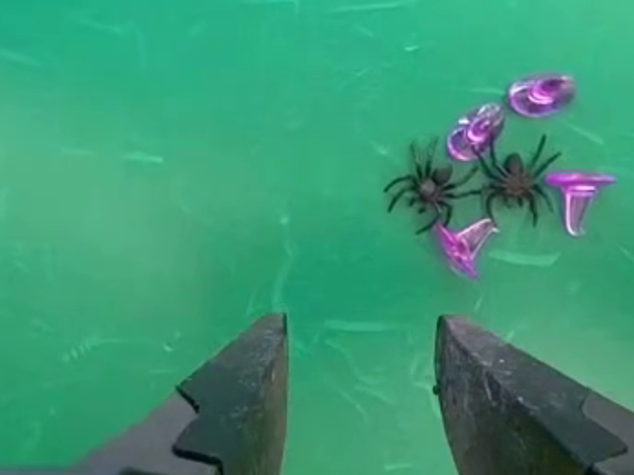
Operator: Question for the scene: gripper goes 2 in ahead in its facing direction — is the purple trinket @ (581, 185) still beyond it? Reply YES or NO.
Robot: YES.
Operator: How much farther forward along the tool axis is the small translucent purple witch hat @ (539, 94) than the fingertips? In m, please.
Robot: Roughly 0.123 m ahead of the tips.
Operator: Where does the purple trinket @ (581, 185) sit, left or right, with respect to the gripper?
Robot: Right, that's it.
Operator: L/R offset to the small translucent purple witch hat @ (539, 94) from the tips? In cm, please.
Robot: Maybe 6.8 cm right.
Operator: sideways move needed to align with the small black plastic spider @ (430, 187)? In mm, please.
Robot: It comes to 29 mm right.
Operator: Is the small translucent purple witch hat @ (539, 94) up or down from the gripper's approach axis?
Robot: Shift up.
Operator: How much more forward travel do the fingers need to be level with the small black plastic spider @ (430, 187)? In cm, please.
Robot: 11.3 cm.
